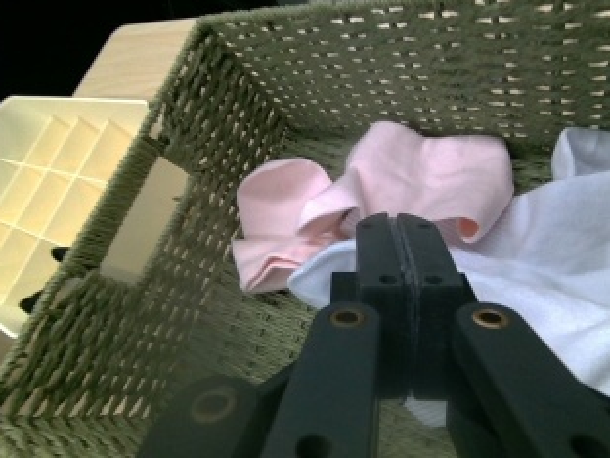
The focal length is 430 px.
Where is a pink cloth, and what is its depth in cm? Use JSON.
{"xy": [433, 179], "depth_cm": 25.9}
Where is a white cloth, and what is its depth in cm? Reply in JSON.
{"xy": [579, 259], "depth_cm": 21.0}
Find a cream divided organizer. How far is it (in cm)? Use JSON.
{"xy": [22, 188], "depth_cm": 44.6}
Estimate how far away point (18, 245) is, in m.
0.403
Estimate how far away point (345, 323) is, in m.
0.070
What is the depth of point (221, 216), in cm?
31.5
